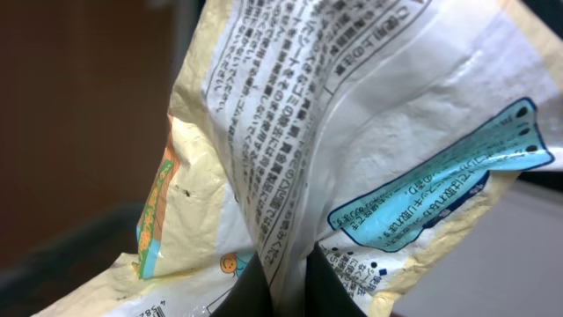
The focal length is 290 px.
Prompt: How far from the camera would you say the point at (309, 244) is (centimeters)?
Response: I'd say 8.1 centimeters.

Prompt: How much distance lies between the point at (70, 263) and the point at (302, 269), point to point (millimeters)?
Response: I get 390 millimeters.

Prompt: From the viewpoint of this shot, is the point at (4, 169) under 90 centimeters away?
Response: Yes.

